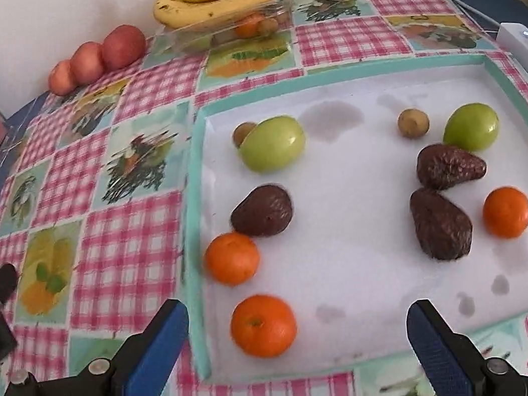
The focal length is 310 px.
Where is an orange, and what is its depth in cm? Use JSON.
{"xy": [261, 325], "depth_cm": 16.1}
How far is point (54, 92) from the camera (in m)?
0.41
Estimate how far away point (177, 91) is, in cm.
32.2
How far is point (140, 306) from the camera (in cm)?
21.5
